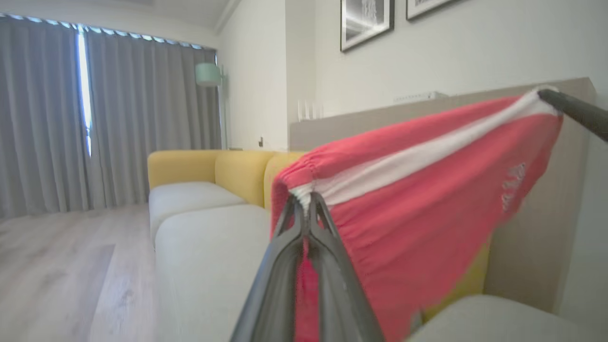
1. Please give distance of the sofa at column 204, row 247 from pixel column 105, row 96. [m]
around 2.93 m
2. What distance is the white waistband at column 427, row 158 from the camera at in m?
around 0.14 m
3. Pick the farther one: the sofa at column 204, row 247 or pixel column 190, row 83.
pixel column 190, row 83
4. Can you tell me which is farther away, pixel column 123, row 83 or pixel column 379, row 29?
pixel column 123, row 83
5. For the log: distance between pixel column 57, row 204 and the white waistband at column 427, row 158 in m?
around 3.65 m
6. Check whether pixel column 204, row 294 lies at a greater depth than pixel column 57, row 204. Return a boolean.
false
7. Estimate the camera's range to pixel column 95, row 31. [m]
around 2.49 m
